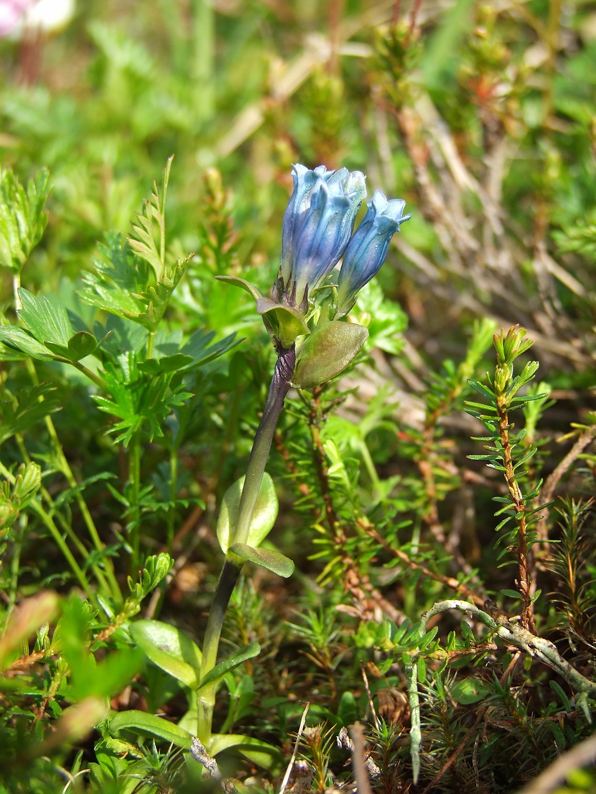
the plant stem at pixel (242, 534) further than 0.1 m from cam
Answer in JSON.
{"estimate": true}
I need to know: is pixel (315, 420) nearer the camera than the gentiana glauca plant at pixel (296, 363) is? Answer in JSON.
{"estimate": false}
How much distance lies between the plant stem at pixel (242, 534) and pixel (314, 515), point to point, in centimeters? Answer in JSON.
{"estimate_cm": 2.7}
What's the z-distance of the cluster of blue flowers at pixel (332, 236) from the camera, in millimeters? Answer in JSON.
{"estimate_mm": 148}
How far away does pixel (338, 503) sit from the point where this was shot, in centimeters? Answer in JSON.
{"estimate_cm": 17.8}
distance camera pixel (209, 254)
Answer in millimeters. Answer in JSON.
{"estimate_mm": 203}
